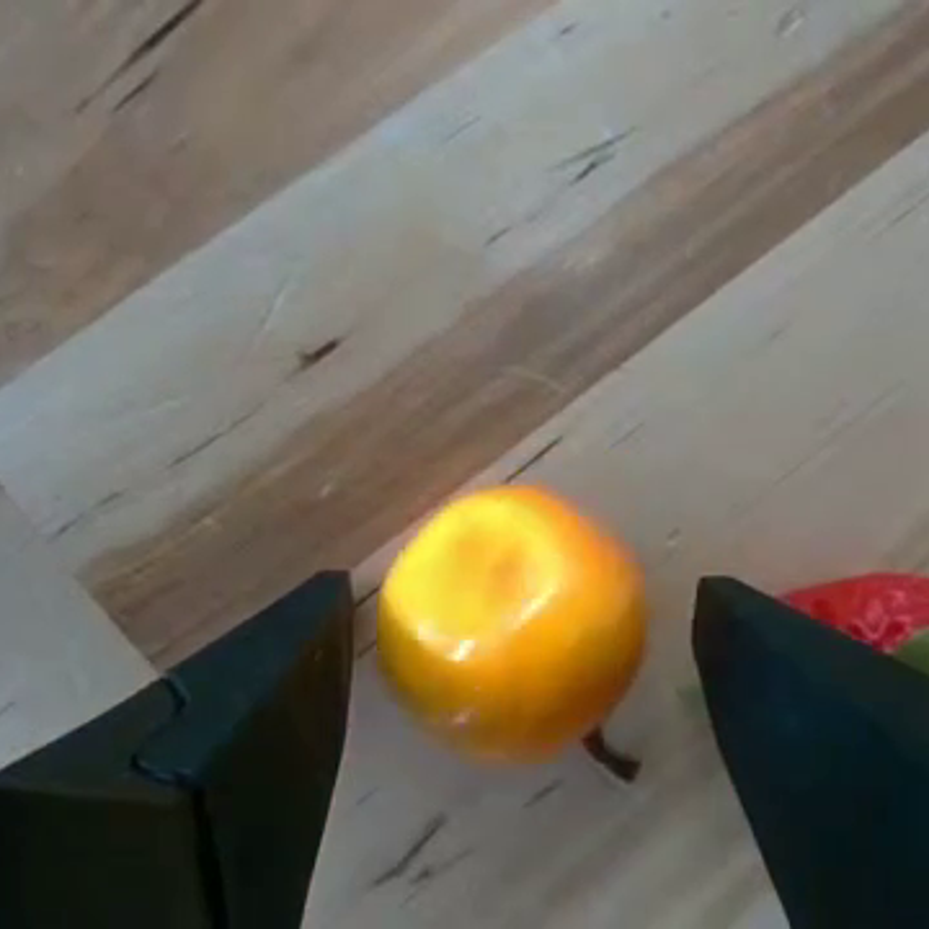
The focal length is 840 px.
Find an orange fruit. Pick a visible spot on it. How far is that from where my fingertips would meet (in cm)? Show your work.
Where the fingertips would meet: pixel (522, 618), depth ~ 11.0 cm
Orange fruit: pixel (509, 623), depth ~ 9.0 cm
Ahead = object depth - fingertip depth = 9.0 - 11.0 = -2.0 cm
Right of the fingertips ~ -0.3 cm
Down from the fingertips ~ -0.3 cm
Straight-line distance = sqrt(ahead**2 + right**2 + down**2) = sqrt((-2.0)**2 + (-0.3)**2 + (-0.3)**2) = 2.0 cm
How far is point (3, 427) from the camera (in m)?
0.098
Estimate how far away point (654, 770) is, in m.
0.121
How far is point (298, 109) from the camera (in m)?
0.101
